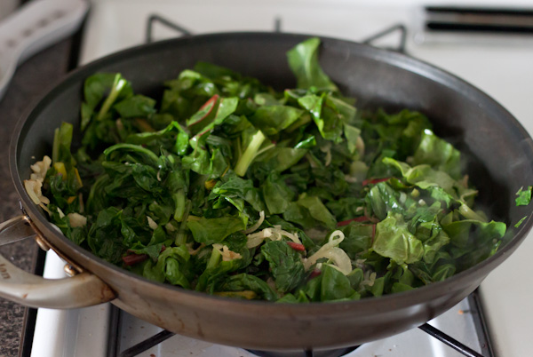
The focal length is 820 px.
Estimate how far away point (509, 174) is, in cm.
46.6
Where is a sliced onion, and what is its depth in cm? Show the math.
Position in the image: (332, 254)
Opposite edges: (304, 259), (346, 253)
Span in pixels = √((346 - 304)² + (259 - 253)²) = 42 px
Physical span ≈ 2.2 cm
Distance = focal length · physical span / span in pixels = 820 · 2.2 / 42 = 43.0 cm
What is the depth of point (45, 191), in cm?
44.3
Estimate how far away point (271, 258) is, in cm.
41.5
